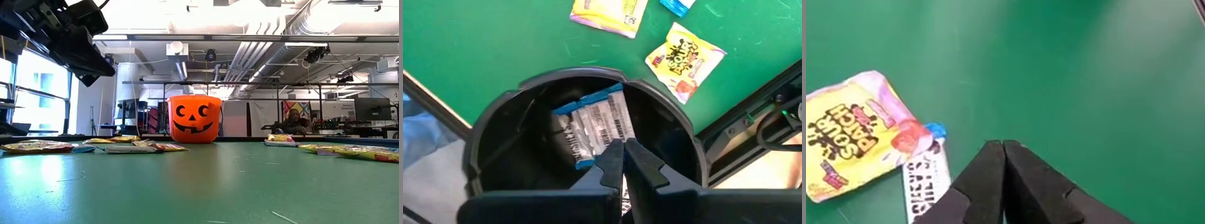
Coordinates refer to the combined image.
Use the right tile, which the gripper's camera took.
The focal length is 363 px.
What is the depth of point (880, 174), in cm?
21.3
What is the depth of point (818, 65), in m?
0.255
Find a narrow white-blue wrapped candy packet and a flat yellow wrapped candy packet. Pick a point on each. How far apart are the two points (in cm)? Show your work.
Narrow white-blue wrapped candy packet: pixel (923, 184), depth ≈ 21.7 cm
Flat yellow wrapped candy packet: pixel (842, 134), depth ≈ 21.8 cm
Gap across the image ≈ 5.8 cm
Depth gap = 21.8 - 21.7 = 0.1 cm
Total distance = √(gap across the image² + depth gap²) = √(5.8² + 0.1²) = 5.8 cm
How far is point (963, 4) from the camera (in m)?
0.335
